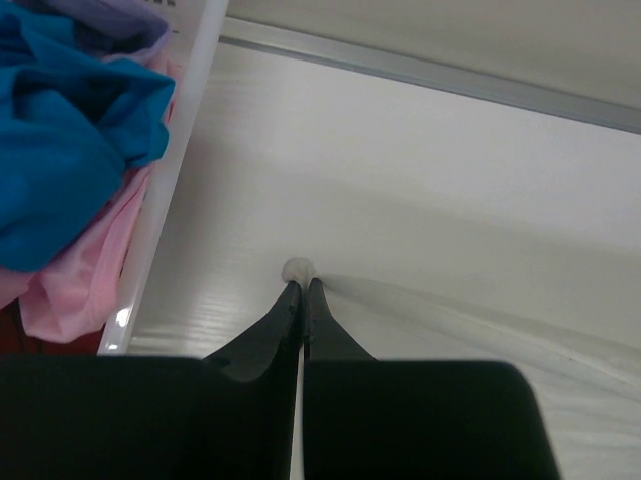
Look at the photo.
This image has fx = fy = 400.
Is the distance from the camera to the blue t-shirt near column 68, row 149 smaller than the distance from the camera to pixel column 287, row 48? yep
please estimate depth for pixel column 199, row 350 approximately 30.9 centimetres
Okay, how far behind the pink t-shirt near column 83, row 281 does pixel column 624, row 243 sit? approximately 18.2 centimetres
Compared with pixel column 613, row 64, is pixel column 77, row 270 farther from the camera? nope
How far is the lilac t-shirt near column 109, row 13 to the blue t-shirt near column 68, row 149? approximately 10.0 centimetres
